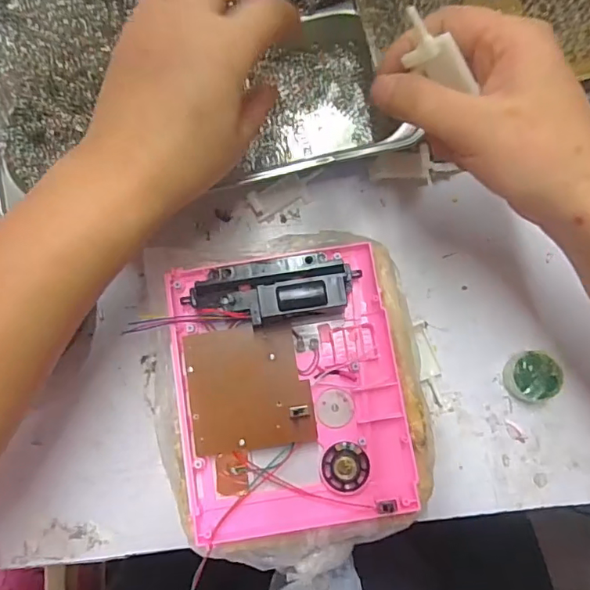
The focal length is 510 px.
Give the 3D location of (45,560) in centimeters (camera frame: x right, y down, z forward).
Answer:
(-16.2, 17.3, 33.4)

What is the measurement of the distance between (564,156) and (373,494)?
0.208 metres

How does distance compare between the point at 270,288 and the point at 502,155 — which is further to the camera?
the point at 270,288

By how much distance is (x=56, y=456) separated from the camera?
34.2 centimetres

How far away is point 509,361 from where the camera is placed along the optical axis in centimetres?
35.3

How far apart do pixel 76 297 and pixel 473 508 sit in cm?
27.7

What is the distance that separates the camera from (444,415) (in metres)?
0.347

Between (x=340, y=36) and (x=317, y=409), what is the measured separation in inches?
10.28

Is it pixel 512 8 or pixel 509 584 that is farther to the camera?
pixel 509 584

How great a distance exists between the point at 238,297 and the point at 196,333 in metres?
0.039

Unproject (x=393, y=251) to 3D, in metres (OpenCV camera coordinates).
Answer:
(0.070, -0.031, 0.365)

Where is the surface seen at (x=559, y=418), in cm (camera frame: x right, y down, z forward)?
(17.7, 8.3, 34.5)

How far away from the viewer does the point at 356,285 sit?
0.326 meters

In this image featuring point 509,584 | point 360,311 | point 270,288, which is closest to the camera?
point 270,288

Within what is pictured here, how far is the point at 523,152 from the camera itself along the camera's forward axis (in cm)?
23.0

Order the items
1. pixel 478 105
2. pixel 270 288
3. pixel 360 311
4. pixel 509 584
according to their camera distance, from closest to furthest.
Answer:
pixel 478 105 < pixel 270 288 < pixel 360 311 < pixel 509 584

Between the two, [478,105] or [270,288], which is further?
[270,288]

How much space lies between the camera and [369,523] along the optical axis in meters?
0.301

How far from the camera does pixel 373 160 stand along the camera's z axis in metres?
0.369

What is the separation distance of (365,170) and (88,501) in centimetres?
29.5

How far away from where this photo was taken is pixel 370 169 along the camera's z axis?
369 mm

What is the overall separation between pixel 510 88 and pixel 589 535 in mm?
798

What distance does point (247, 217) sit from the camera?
1.212 feet
